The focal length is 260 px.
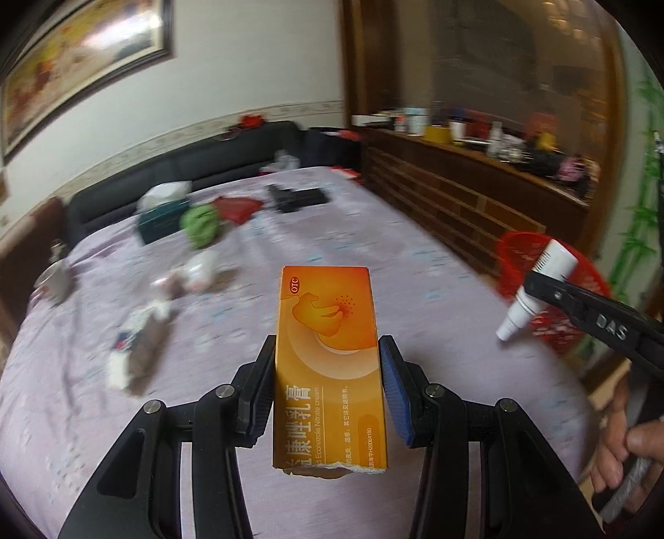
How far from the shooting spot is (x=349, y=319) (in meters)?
0.12

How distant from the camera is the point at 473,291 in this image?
0.923ft

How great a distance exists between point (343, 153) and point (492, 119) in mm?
820

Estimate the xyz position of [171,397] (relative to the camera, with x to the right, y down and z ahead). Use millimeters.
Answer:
(-153, 117, 190)

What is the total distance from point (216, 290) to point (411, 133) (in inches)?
36.56

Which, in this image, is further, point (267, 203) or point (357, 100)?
point (357, 100)

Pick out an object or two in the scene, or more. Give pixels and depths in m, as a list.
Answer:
- purple flowered tablecloth (248, 290): 0.313 m
- small white-and-blue box (137, 343): 0.203 m
- orange medicine box (328, 353): 0.105 m

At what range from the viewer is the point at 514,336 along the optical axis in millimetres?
220

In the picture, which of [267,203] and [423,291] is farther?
[267,203]

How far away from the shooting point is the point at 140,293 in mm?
316

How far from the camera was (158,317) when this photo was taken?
25.1 cm

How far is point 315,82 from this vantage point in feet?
4.66

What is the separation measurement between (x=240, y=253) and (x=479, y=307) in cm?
34.7

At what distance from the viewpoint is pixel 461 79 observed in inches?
27.07

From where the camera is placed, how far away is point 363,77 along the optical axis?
3.469 feet

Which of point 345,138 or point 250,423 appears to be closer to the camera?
point 250,423

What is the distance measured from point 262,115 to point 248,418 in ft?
5.81

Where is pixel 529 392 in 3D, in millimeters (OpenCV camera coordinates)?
(186, 109, 167)
